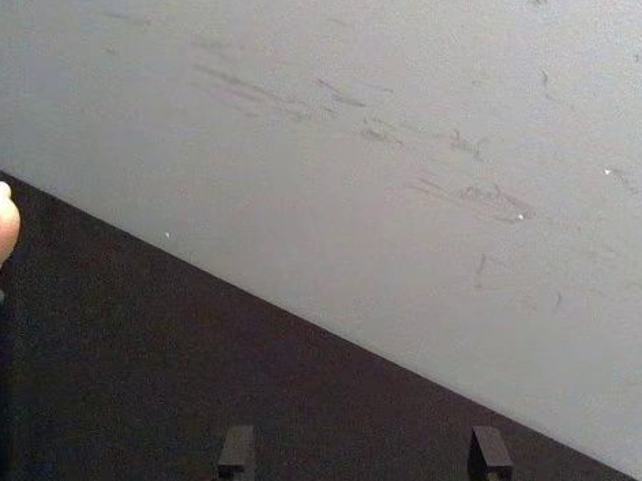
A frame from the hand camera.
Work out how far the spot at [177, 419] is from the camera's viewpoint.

33.7 cm, roughly.

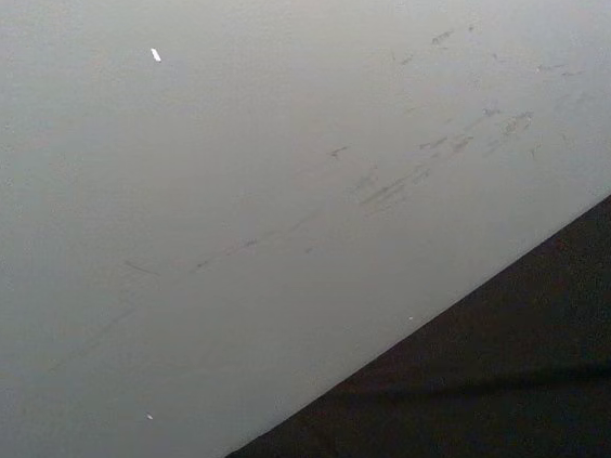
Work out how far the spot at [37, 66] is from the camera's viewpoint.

32.2 cm, roughly.

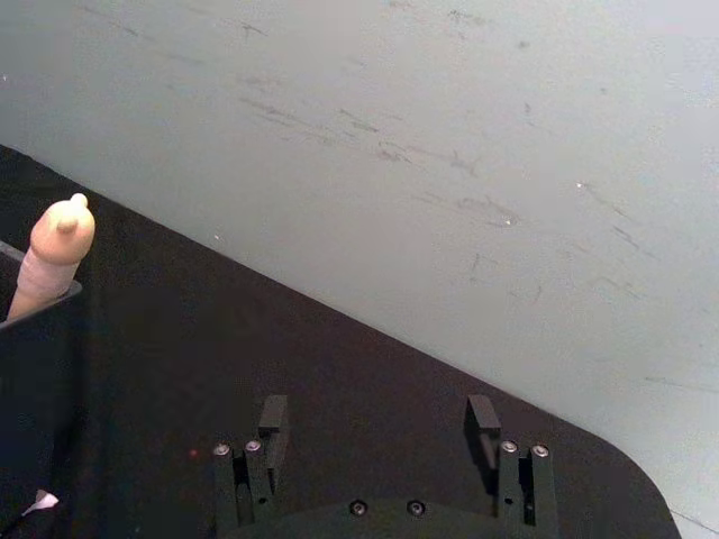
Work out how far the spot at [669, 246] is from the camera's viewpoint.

35.4 cm, roughly.

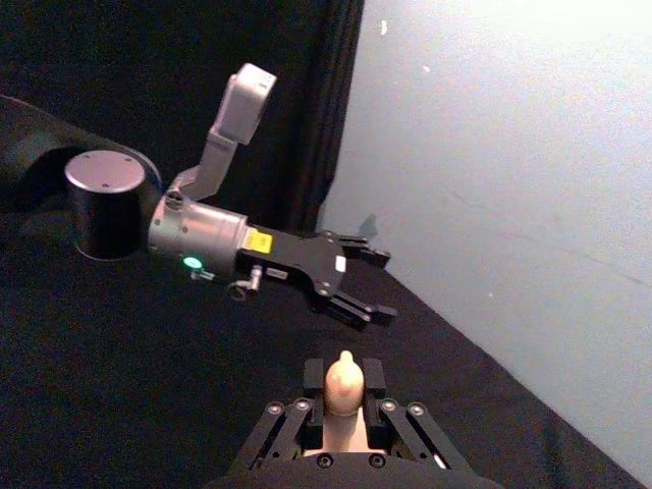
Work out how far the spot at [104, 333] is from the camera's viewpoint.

42.1 cm, roughly.

